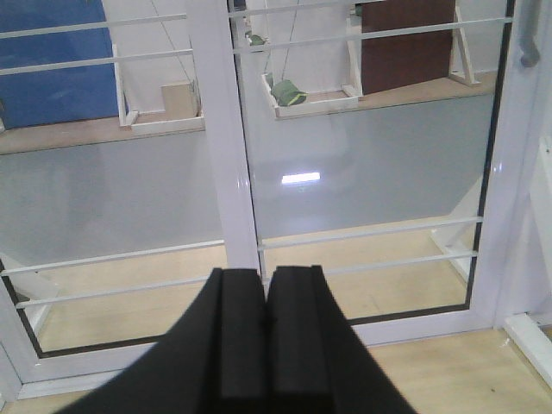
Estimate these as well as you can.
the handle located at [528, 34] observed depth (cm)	89.6
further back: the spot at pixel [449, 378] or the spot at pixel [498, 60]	spot at pixel [449, 378]
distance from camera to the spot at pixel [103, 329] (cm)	121.1
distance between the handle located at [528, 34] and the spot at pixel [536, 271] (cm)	62.3
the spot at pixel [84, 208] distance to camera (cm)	106.8
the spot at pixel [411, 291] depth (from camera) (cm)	123.9
